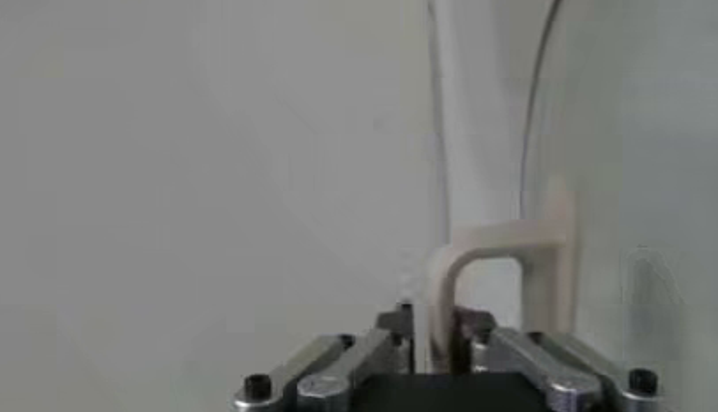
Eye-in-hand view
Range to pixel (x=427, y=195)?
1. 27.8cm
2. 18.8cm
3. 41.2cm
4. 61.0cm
4
